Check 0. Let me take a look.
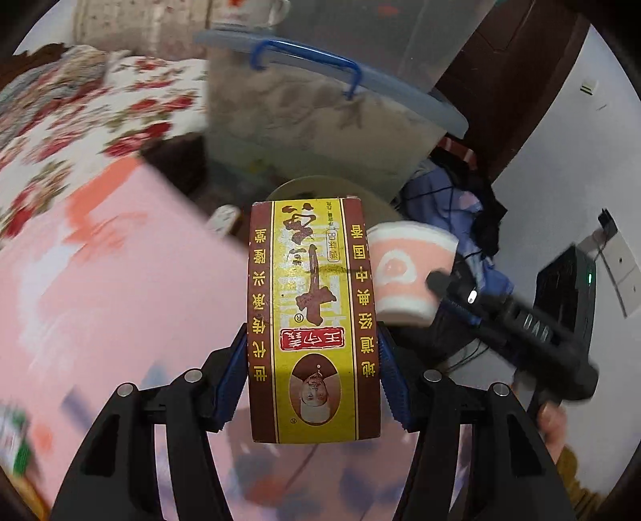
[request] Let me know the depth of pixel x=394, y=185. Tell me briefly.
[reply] Maybe 395mm.
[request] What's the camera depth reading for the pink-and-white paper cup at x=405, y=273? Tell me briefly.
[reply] The depth is 177mm.
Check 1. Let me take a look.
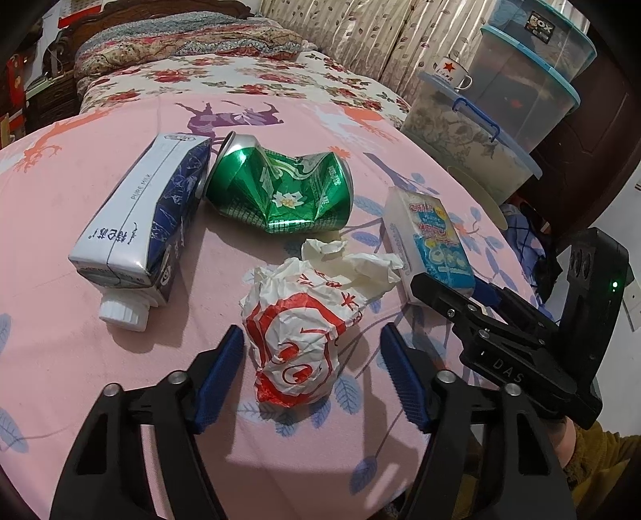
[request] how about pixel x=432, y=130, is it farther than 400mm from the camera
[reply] yes
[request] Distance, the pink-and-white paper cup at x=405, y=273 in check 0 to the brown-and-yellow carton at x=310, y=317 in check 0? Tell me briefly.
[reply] ~102mm
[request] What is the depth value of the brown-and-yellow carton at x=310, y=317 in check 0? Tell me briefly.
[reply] Looks like 104mm.
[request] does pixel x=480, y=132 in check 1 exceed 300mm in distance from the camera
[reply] yes
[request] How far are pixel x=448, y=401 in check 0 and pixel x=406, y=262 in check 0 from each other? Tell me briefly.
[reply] Looks like 129mm.
